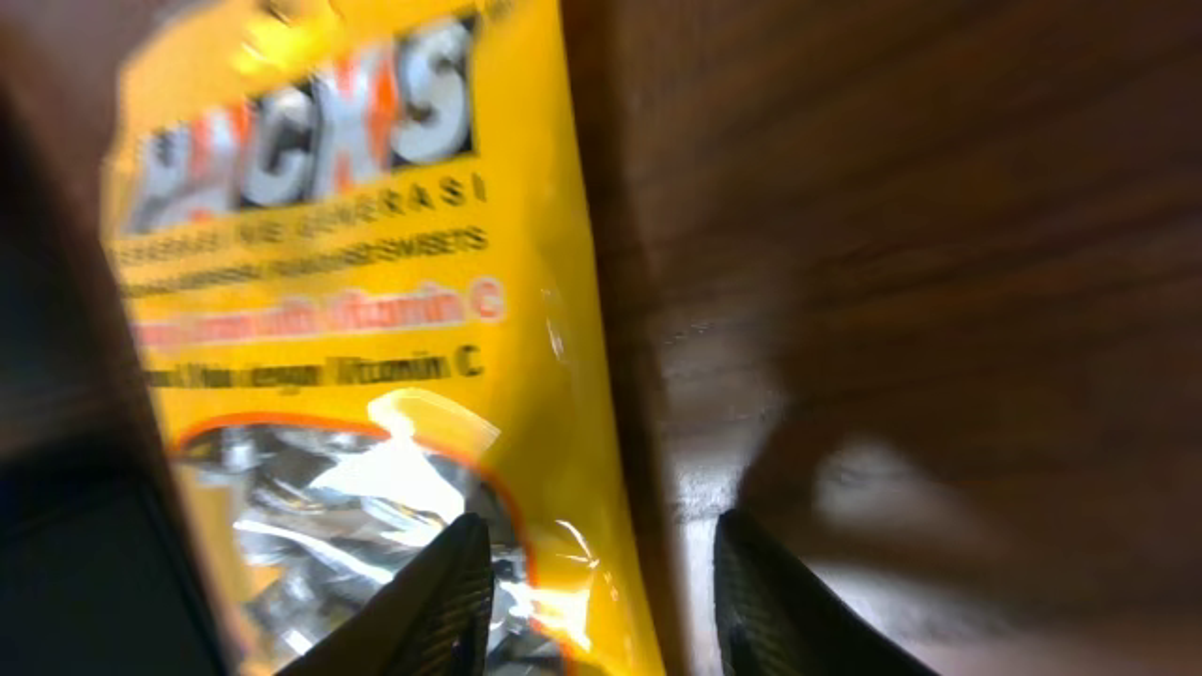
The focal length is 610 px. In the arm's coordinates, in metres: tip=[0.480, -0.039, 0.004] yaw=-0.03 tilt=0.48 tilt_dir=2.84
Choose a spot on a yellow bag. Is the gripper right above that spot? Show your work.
Yellow bag: pixel (348, 243)
Going straight down, the gripper lands at: (594, 558)
Gap right in the image ≈ -0.037 m
Gap up in the image ≈ 0.048 m
Image right, in the arm's axes = (cos(yaw), sin(yaw)) = (cos(-0.03), sin(-0.03)) = (1.000, -0.030)
Image up, in the arm's axes = (-sin(yaw), cos(yaw)) = (0.030, 1.000)
Move = gap right × image right + gap up × image up = -0.037 × (1.000, -0.030) + 0.048 × (0.030, 1.000) = (-0.036, 0.049) m
New position = tip + move = (0.480, -0.039) + (-0.036, 0.049) = (0.444, 0.010) m
Distance to move = √((-0.036)² + 0.049²) = 0.061 m
Lined up (within 0.02 m)? 0.061 ≥ 0.02, so no
